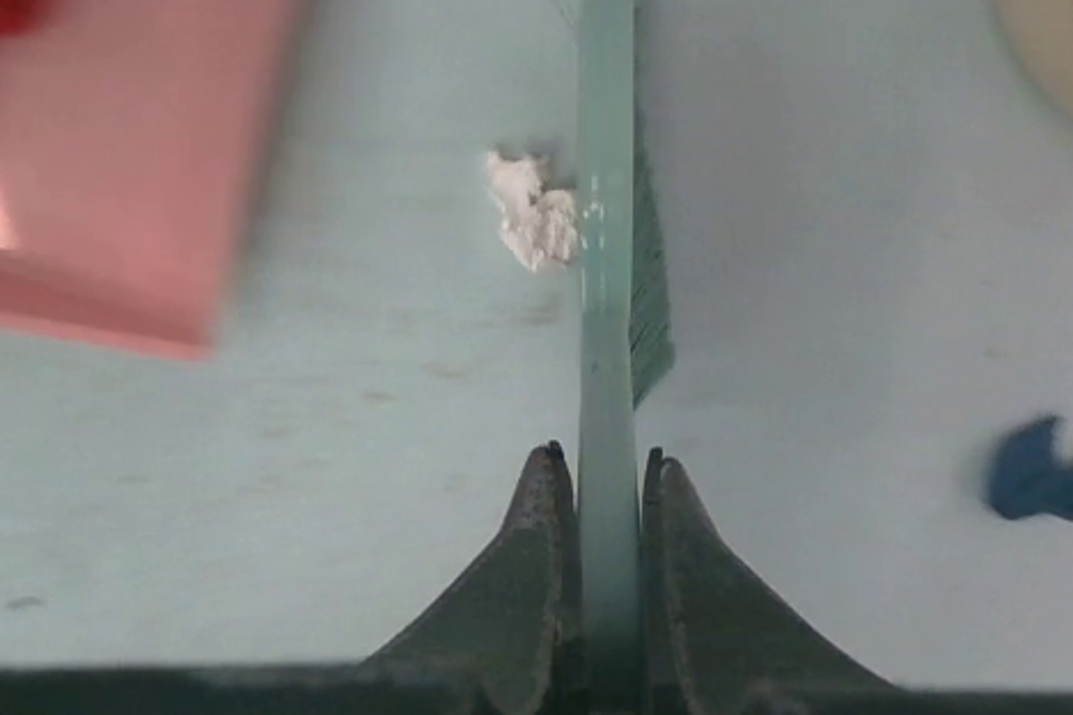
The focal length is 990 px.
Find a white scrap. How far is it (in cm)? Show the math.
Pixel: (542, 211)
Endpoints: (525, 159), (547, 272)
Apparent size = sqrt((547 - 525)^2 + (272 - 159)^2) = 115 px
Real size ≈ 3.1 cm
Distance from the camera = focal length * real size / apparent size = 990 * 3.1 / 115 = 26.7 cm
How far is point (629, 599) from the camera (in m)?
0.09
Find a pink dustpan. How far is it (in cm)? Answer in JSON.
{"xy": [56, 228], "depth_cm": 21.8}
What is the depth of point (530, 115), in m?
0.26
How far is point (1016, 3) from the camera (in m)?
0.29
